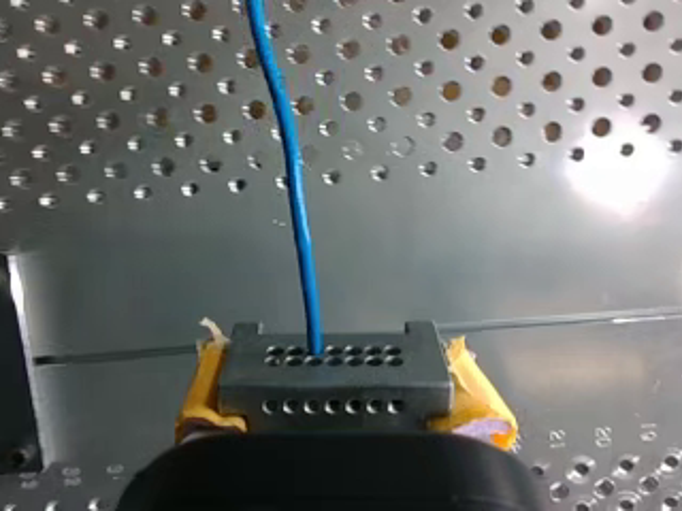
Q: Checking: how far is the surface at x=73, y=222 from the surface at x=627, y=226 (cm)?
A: 23.4 cm.
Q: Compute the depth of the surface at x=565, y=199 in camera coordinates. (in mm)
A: 272 mm.
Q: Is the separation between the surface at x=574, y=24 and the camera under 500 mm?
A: Yes.
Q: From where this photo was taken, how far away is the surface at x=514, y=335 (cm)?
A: 28.1 cm.
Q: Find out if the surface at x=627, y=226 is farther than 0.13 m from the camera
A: Yes.
